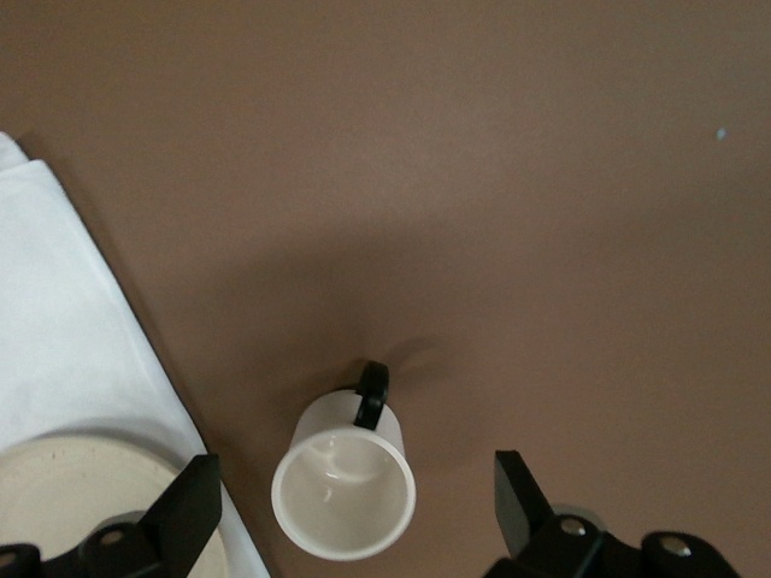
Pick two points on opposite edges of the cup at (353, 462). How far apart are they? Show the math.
Actual size ≈ 9.0 cm
Edges: (273, 482), (404, 451)
Size in the image = √((404 − 273)² + (482 − 451)²) = 135 px
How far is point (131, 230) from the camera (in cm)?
36.0
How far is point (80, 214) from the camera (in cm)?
35.7
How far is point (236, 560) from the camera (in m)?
0.400
